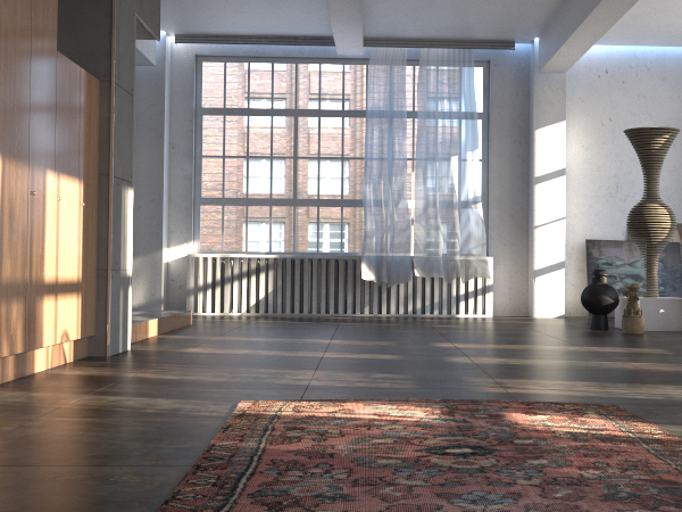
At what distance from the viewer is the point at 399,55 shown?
1446 cm

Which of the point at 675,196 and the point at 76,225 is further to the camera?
the point at 675,196

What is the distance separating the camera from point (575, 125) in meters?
14.6

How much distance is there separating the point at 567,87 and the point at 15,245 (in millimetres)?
10423

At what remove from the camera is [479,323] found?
1247 cm

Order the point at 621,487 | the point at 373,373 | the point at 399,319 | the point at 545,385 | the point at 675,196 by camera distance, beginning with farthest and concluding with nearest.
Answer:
the point at 675,196
the point at 399,319
the point at 373,373
the point at 545,385
the point at 621,487

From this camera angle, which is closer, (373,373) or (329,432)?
(329,432)

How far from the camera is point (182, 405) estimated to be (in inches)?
193

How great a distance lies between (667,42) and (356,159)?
480cm

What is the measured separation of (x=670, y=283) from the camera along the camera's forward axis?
14.3 m

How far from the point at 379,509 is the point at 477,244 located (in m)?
11.4

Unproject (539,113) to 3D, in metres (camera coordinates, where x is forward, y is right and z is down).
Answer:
(14.22, 2.83, -2.04)

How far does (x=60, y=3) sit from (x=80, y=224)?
1744 millimetres

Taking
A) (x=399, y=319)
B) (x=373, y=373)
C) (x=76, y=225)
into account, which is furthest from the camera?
(x=399, y=319)

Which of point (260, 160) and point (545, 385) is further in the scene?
point (260, 160)

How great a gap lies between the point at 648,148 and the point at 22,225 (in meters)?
7.63

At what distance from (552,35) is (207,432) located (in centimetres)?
1014

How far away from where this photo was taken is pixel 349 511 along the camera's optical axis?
2722 millimetres

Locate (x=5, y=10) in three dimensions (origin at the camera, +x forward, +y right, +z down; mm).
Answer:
(5650, -1834, -1343)

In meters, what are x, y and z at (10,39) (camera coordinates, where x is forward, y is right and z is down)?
(5.74, -1.83, -1.21)

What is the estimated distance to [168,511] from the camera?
2.75 m

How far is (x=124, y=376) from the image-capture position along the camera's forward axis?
20.4 feet

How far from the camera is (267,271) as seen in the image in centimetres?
1434
